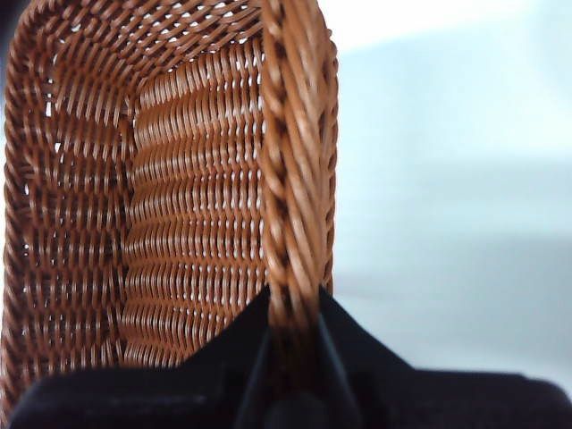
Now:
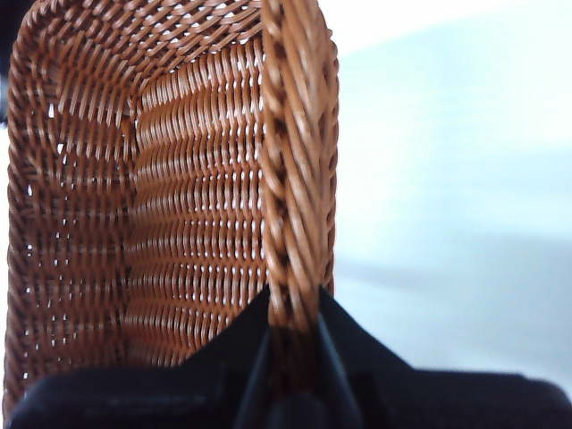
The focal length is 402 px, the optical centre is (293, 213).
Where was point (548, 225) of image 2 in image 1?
[363, 220]
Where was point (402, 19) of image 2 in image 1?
hidden
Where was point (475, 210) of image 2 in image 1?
hidden
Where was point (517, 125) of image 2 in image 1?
[344, 144]
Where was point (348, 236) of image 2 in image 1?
hidden
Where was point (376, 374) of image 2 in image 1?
on the gripper
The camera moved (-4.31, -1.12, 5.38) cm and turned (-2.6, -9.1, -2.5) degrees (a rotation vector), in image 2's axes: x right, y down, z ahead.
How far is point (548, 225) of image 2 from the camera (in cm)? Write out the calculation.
Same point in image 1: (363, 220)
Lens distortion: small
Corrected for the turn = (363, 220) rotated by (2.6, 9.1, 2.5) degrees = (431, 206)
Disparity in x = 431 - 548 = -117 px
Pixels from centre = 431 - 293 = 138 px
Depth = (focal length · move right - pixels from centre · move ahead) / disparity = (402 · (-4.31) - 138 · 5.38) / (-117) = (-1732.62 - 742.44) / (-117) = -2475.06 / (-117) = 21.2 cm
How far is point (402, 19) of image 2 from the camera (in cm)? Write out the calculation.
Same point in image 1: hidden, so can't triangulate
Estimated depth ≈ 31.0 cm
